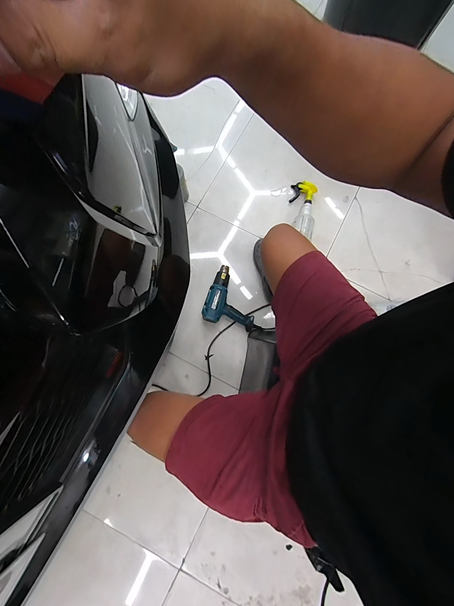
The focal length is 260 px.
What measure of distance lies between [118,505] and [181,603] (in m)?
0.364

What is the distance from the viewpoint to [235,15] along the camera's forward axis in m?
0.126

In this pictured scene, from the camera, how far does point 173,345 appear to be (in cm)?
100.1

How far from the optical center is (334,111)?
7.52 inches

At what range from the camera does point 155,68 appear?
0.399 ft

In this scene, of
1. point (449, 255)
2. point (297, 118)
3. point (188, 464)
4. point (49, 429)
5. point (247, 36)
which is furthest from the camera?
point (449, 255)

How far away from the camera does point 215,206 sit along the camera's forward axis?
3.867 feet

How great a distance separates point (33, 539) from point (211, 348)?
0.743 meters

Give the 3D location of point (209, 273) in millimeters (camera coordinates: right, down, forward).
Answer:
(-70, -120, 1070)

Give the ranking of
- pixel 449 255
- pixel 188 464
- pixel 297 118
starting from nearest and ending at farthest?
pixel 297 118, pixel 188 464, pixel 449 255

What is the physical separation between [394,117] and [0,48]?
0.818 feet

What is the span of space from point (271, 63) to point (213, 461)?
514 millimetres

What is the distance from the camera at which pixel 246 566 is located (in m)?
0.902

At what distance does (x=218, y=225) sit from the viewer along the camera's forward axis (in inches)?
44.17

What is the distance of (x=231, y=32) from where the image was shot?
0.130 meters

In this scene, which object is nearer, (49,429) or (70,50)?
(70,50)

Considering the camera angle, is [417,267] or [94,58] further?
[417,267]

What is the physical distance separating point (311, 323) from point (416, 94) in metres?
0.379

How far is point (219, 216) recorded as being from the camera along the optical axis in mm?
1210

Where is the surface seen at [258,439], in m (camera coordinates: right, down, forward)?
(0.056, 0.247, 0.471)

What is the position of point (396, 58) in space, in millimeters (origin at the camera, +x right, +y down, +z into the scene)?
(126, -182, 195)

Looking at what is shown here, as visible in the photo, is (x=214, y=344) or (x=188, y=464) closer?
(x=188, y=464)

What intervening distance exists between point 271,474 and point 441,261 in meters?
1.021
